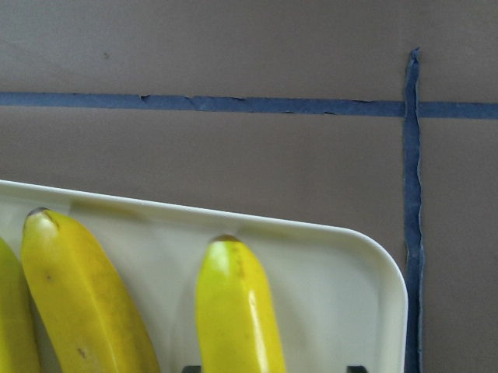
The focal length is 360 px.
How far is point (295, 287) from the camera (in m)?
0.194
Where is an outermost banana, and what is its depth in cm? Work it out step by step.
Location: (237, 311)
Opposite edges: (195, 312), (272, 302)
Span in the image = √((272 - 195)² + (312 - 302)²) = 78 px
Physical span ≈ 3.6 cm
Distance from the camera = focal length · physical span / span in the image = 360 · 3.6 / 78 = 16.6 cm
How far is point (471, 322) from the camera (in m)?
0.182
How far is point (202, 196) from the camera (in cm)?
21.4
